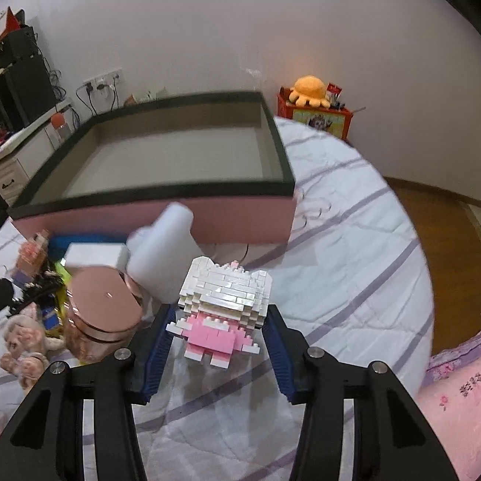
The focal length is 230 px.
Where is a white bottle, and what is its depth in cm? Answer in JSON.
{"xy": [166, 255], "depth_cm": 13.4}
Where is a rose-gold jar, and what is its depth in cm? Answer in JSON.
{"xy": [103, 315], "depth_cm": 10.4}
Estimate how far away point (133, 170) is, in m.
0.260
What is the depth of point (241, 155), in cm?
25.5
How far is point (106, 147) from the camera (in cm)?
31.7
